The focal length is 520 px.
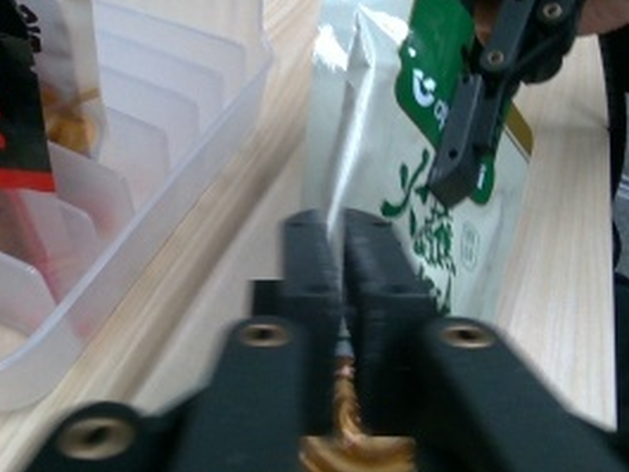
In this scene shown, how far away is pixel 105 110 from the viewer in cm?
20.9

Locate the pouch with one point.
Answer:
(402,174)

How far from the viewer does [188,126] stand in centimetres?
25.6

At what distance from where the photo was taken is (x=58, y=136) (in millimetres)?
202

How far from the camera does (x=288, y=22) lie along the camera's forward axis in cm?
39.8

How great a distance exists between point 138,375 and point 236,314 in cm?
4.9

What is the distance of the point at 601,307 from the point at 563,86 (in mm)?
200

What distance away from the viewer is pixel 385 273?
0.283ft

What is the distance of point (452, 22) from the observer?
0.162m

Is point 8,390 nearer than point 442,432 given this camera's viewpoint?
No

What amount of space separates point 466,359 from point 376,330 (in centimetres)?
1.5

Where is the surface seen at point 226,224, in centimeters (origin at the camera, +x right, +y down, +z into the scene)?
(-4.6, -0.6, 26.6)

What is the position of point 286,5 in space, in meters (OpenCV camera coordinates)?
(-0.023, -0.188, 0.413)

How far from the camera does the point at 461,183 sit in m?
0.169

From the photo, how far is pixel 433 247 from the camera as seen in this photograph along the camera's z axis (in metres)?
0.166

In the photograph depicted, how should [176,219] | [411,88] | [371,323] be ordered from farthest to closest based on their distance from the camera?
[176,219] → [411,88] → [371,323]

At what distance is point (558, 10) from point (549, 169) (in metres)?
0.170

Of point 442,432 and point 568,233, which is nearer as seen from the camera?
point 442,432
